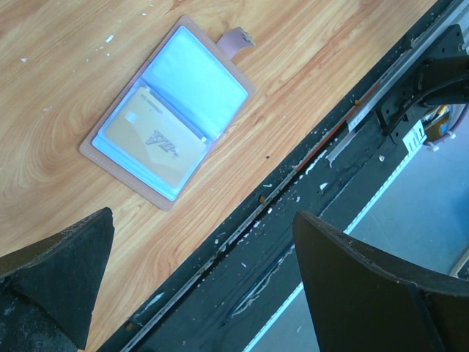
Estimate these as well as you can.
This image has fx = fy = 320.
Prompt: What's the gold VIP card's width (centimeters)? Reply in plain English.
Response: The real width of the gold VIP card is roughly 5 centimeters.

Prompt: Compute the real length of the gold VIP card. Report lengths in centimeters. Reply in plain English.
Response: The longest side of the gold VIP card is approximately 8 centimeters.

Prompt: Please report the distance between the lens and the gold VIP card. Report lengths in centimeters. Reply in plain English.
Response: From the lens, the gold VIP card is about 29 centimeters away.

